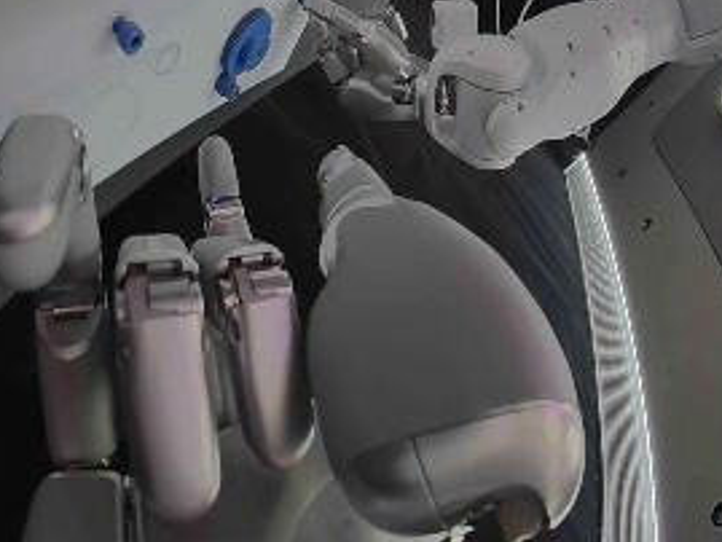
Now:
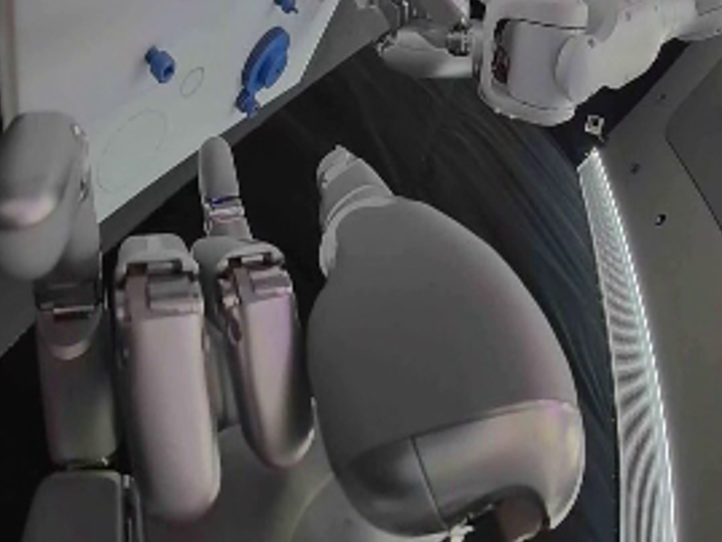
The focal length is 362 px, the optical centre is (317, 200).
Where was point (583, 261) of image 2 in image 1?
[569, 263]
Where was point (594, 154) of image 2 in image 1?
[581, 157]
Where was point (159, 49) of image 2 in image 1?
[127, 19]
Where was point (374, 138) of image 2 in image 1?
[361, 132]
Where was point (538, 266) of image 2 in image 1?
[523, 267]
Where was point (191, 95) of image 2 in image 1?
[166, 73]
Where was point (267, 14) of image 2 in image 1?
out of view
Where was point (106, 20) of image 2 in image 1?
out of view
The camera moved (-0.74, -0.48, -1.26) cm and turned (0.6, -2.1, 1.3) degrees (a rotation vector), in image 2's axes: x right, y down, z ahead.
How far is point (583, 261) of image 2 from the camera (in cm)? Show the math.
Same point in image 1: (569, 263)
Lens distortion: too large to triangulate
Depth ~ 185.3 cm
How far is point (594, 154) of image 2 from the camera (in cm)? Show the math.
Same point in image 1: (581, 157)
Lens distortion: too large to triangulate
Depth ~ 251.5 cm
